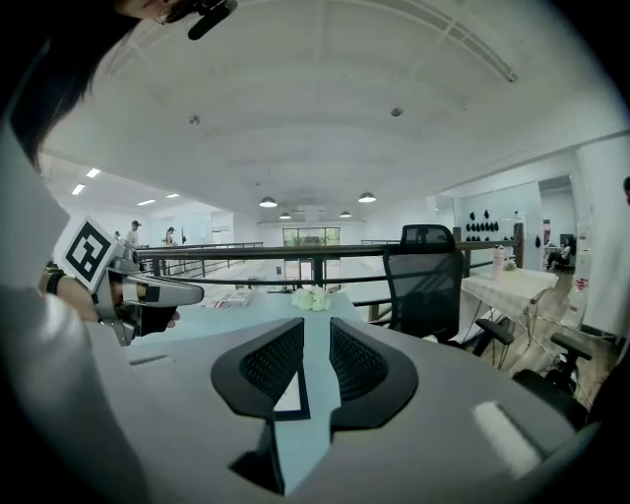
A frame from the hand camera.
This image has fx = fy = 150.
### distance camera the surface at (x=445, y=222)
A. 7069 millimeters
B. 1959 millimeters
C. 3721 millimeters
C

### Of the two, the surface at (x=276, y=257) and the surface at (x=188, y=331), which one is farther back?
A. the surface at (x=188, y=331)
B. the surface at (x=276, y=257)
B

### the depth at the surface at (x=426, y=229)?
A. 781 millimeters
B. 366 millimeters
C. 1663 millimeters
A

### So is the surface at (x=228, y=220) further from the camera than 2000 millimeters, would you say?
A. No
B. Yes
B

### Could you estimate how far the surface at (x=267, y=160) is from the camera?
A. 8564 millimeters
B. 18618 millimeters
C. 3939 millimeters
C

